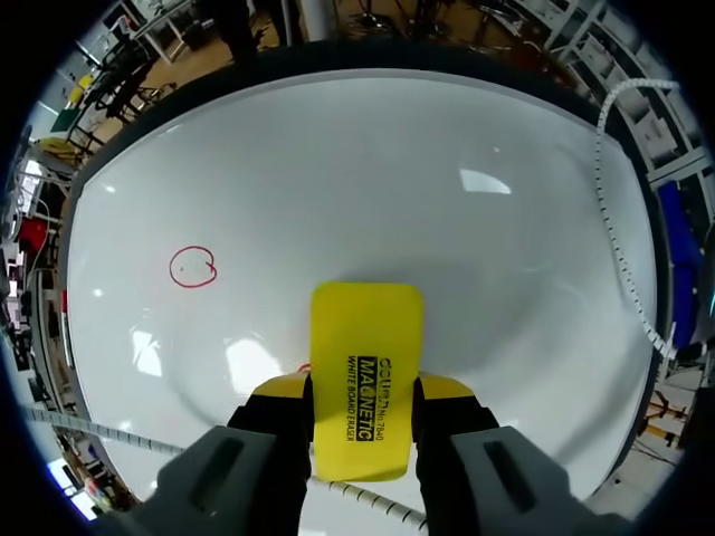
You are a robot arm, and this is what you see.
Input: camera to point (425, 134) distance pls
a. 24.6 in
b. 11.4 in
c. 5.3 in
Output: c.
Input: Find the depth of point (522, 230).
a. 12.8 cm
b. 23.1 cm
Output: a.
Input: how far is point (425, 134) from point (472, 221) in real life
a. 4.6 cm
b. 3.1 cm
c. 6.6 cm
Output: c.
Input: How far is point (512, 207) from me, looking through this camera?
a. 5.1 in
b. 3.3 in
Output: a.
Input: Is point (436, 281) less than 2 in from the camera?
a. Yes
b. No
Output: b.
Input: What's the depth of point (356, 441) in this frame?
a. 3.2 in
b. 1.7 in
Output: a.
